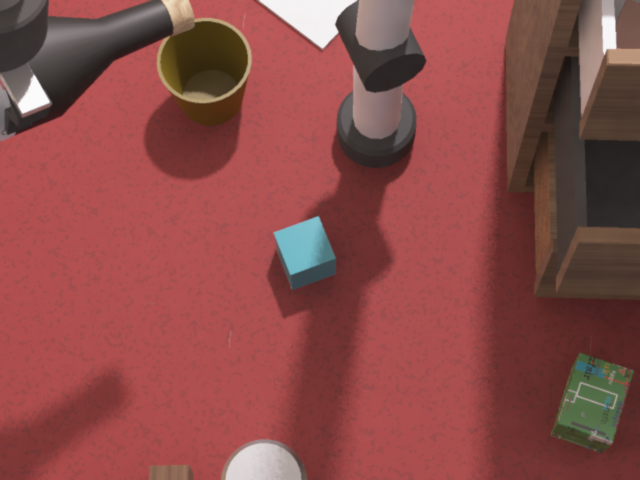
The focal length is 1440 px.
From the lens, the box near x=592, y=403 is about 1.19 metres away.
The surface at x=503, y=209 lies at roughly 1.30 metres from the camera.
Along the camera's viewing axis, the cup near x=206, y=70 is 1.35 metres out.
